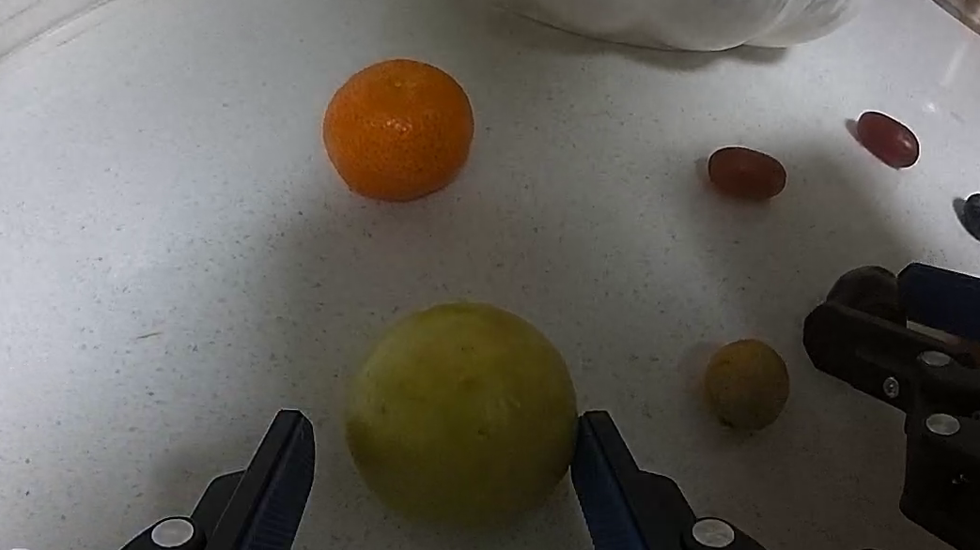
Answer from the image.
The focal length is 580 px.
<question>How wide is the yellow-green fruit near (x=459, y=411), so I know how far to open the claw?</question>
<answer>4.4 cm.</answer>
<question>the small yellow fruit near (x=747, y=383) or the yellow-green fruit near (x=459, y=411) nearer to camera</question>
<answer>The yellow-green fruit.</answer>
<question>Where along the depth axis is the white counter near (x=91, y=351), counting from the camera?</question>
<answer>14.9 cm.</answer>
